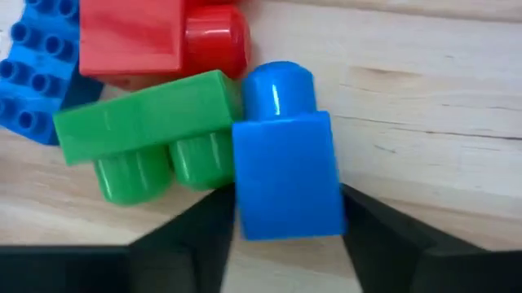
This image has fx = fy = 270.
In the real world, how wide is the blue block located at [285, 155]?
=> 1.2 in
What does the blue block located at [285, 155] measure lengthwise?
=> 2.2 in
Need depth of the red block located at [159, 37] from the camera.
=> 3.6 in
